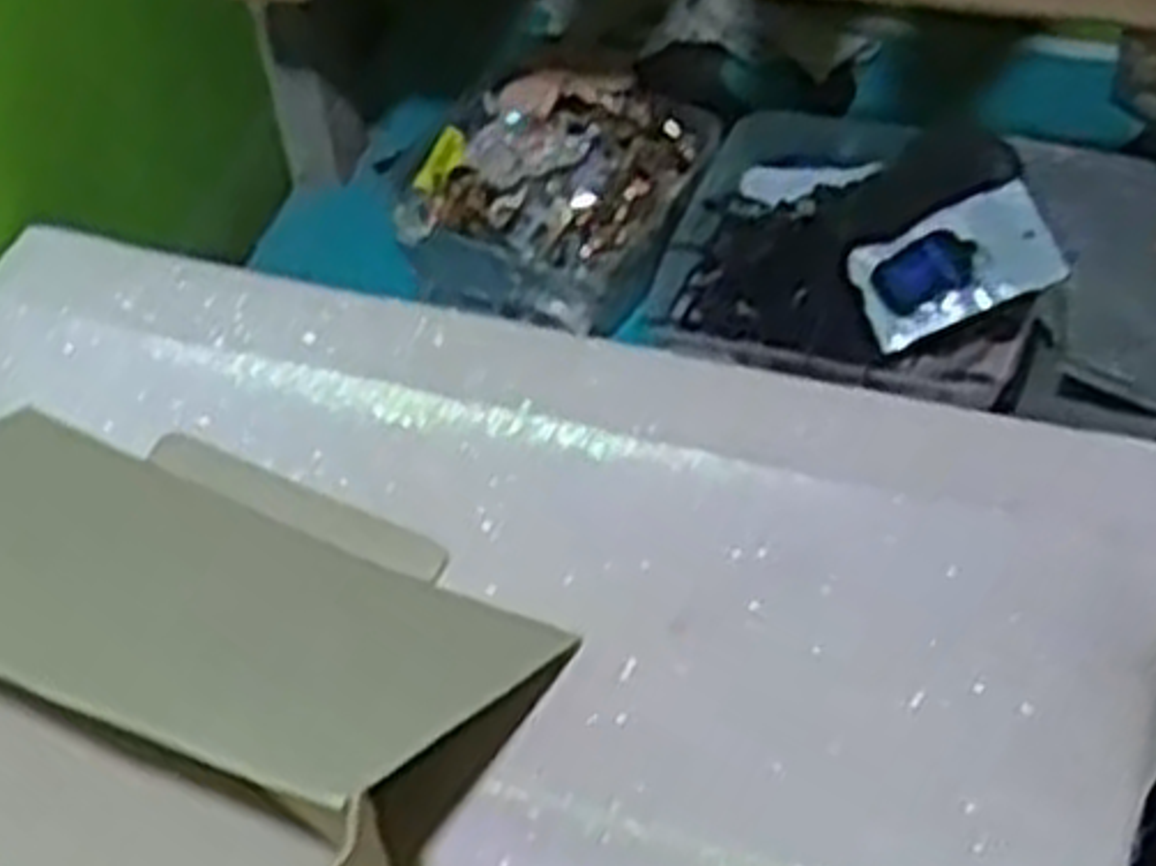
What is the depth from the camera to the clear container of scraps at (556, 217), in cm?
103.3
